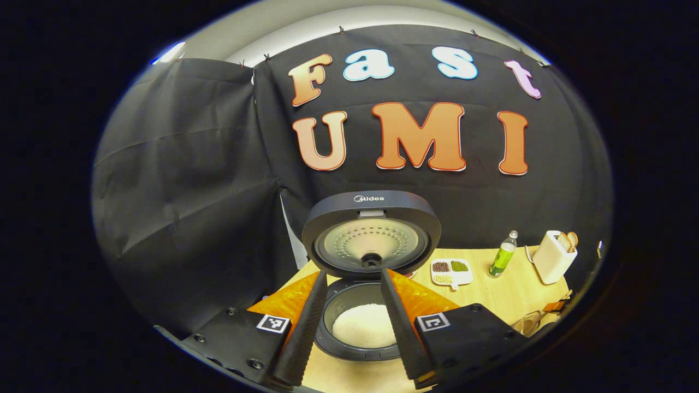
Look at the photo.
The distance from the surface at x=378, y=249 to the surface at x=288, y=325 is 10.7 inches.
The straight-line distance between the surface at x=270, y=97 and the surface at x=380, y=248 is 44.7 inches.
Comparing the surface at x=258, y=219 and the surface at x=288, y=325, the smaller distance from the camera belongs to the surface at x=288, y=325.
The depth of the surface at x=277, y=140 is 37.0 inches.
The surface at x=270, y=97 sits 33.4 inches from the camera.
